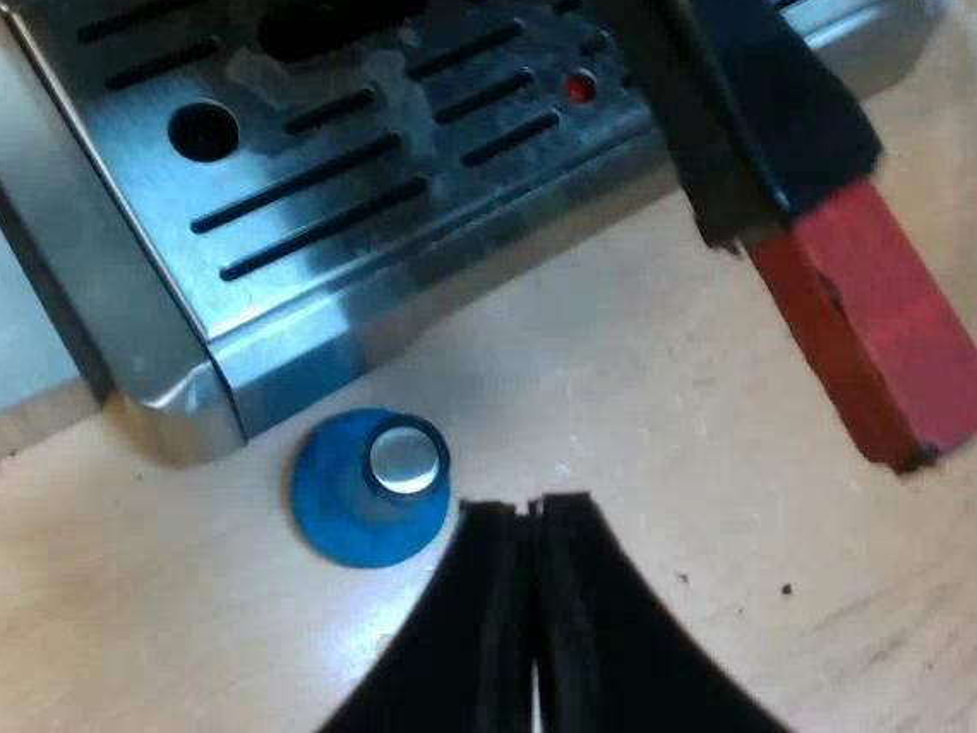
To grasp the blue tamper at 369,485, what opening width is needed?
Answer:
I'd put it at 5.1 centimetres.
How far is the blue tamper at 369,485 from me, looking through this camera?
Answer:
Looks like 26.8 centimetres.
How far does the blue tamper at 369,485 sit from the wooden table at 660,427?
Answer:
Straight line: 13.6 centimetres.
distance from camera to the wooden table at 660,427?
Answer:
The wooden table at 660,427 sits about 36.9 centimetres away.
